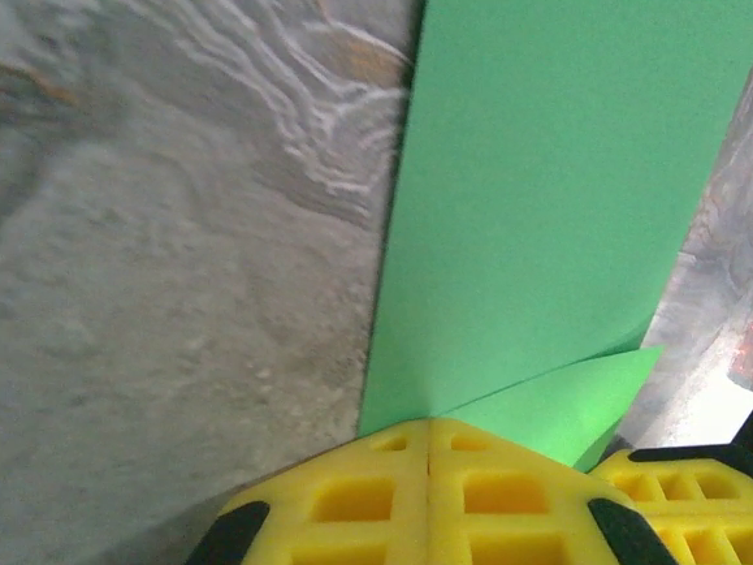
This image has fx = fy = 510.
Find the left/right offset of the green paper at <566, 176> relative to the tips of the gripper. right 2.4cm
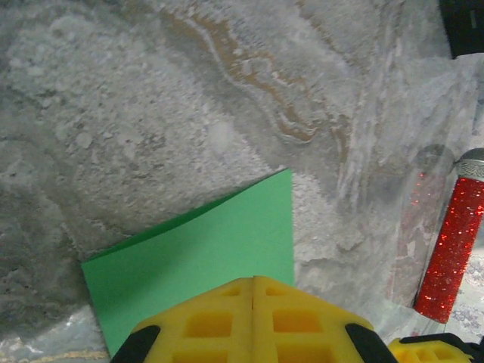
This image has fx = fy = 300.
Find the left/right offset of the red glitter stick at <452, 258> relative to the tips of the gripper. right 25.8cm
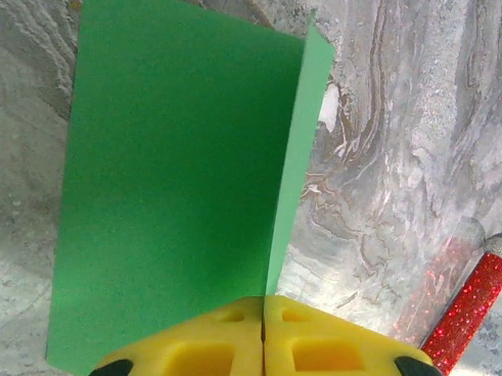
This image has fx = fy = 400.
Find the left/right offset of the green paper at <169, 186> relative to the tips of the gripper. left 2.3cm
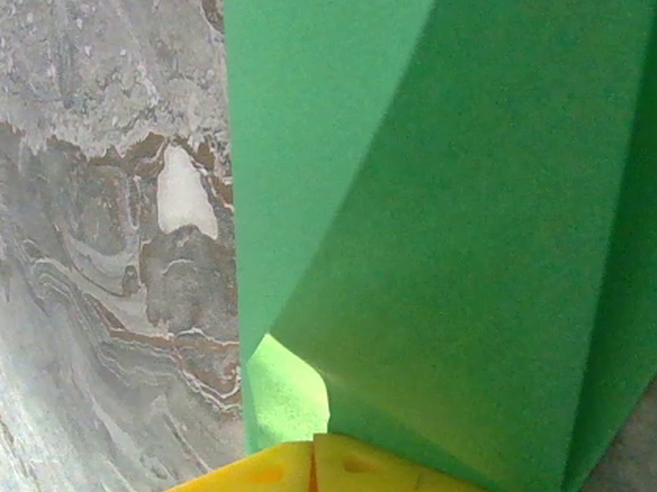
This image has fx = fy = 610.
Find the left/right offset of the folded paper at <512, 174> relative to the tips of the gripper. right 2.1cm
